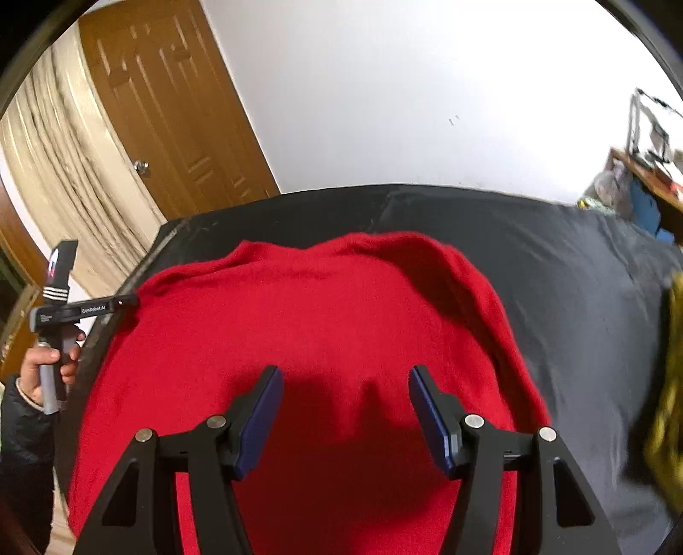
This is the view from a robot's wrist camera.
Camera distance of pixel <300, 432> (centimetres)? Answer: 13.5
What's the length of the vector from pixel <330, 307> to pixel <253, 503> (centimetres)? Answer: 14.6
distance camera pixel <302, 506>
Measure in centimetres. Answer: 10.2
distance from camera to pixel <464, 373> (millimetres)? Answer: 140
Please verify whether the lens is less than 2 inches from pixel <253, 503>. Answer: No
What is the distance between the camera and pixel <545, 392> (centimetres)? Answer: 12.2
